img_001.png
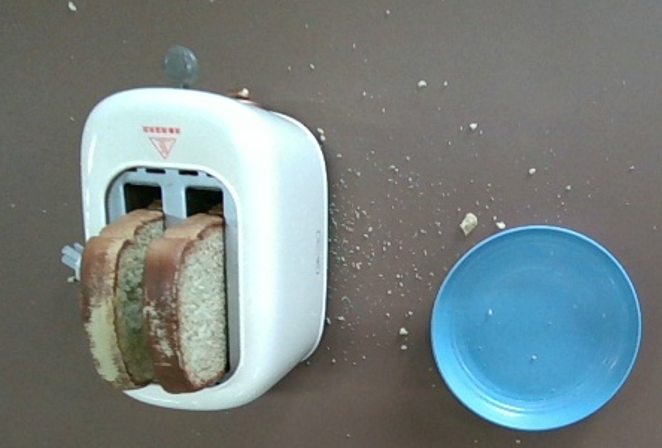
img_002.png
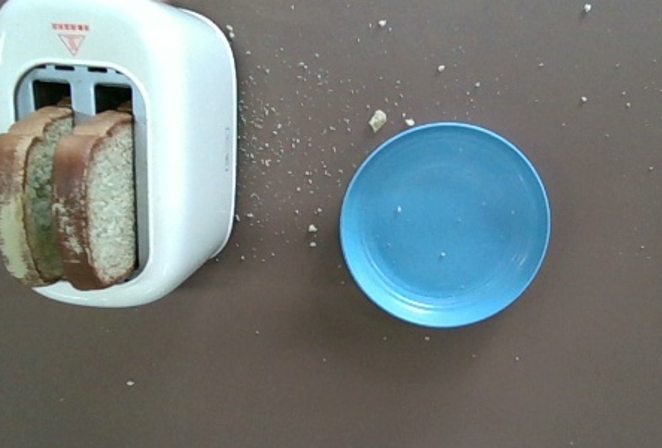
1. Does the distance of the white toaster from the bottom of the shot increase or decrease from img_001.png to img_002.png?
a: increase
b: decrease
a: increase
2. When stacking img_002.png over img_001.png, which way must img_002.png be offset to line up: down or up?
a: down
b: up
a: down
